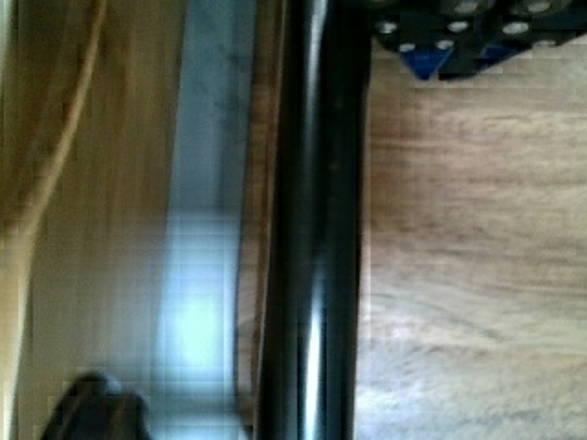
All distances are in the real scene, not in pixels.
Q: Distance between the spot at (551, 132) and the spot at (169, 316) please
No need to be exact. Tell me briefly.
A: Estimated: 15 cm.
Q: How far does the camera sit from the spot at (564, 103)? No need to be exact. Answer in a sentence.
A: It's 20 cm away.
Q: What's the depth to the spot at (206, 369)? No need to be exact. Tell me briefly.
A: 19 cm from the camera.
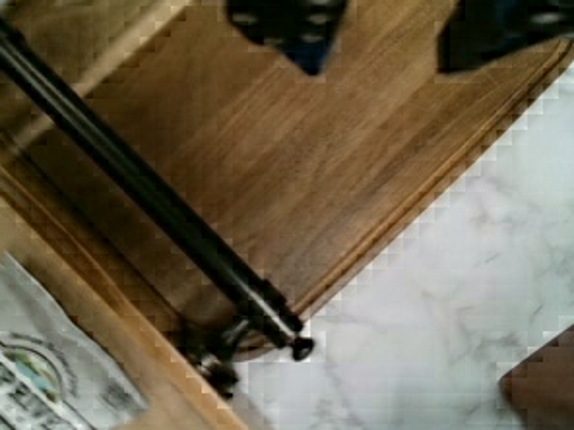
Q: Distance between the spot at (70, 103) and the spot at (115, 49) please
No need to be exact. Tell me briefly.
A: Estimated: 9 cm.
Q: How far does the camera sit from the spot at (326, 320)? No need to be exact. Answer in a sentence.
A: It's 43 cm away.
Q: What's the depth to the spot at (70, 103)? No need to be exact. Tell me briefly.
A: 34 cm from the camera.
